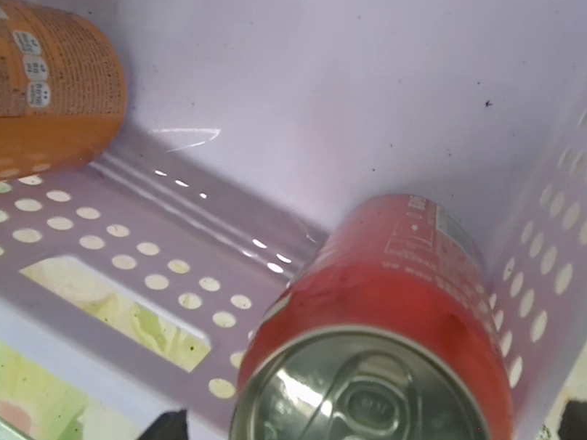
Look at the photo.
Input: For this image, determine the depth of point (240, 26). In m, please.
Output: 0.211 m or so.
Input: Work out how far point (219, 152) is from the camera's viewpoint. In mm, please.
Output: Somewhere near 224 mm.
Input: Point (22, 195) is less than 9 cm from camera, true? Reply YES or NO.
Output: NO
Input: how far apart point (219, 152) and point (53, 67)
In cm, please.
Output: Roughly 6.9 cm in a straight line.
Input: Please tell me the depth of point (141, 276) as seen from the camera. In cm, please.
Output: Approximately 20.3 cm.
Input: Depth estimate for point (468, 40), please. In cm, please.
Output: Point (468, 40) sits about 18.3 cm away.
